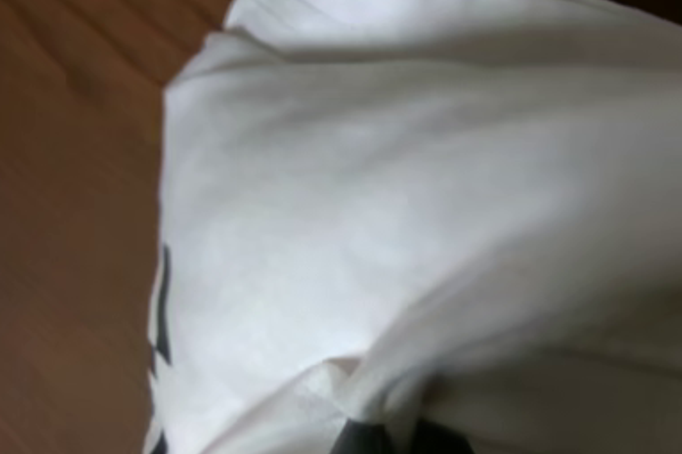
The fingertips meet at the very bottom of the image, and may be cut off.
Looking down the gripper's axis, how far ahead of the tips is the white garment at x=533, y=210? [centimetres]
3.4cm
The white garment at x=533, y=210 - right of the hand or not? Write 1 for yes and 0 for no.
1
